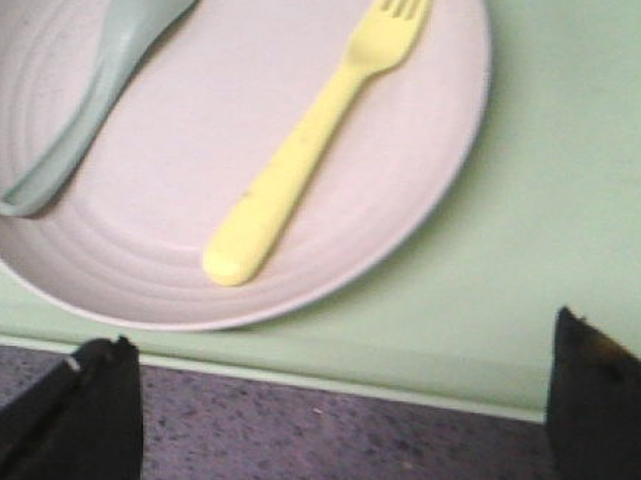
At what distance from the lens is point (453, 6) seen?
292 millimetres

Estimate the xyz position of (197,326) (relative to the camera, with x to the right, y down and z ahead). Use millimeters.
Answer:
(-42, 29, 249)

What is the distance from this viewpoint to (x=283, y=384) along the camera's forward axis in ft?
0.878

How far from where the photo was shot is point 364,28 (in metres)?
0.314

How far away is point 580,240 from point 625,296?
25mm

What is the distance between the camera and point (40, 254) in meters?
0.286

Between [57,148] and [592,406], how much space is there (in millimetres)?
276

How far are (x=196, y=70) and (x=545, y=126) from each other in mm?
156

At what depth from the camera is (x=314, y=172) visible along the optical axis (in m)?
0.296

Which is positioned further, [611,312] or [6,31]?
[6,31]

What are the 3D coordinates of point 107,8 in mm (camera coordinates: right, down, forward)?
(-103, -112, 342)

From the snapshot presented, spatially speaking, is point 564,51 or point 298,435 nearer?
point 298,435

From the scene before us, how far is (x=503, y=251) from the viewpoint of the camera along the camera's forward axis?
27.0 cm

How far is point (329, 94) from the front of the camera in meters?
0.298

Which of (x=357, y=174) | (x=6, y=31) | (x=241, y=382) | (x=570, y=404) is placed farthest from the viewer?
(x=6, y=31)

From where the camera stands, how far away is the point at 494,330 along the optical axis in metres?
0.260

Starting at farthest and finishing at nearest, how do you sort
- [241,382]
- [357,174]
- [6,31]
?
[6,31] > [357,174] > [241,382]

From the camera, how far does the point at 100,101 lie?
0.327m

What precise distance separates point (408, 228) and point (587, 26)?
0.416ft

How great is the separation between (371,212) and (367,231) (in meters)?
0.011

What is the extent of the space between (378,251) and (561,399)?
0.142 m

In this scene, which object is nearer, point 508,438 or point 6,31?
point 508,438

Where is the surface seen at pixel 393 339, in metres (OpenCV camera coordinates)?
(0.027, 0.036, 0.265)
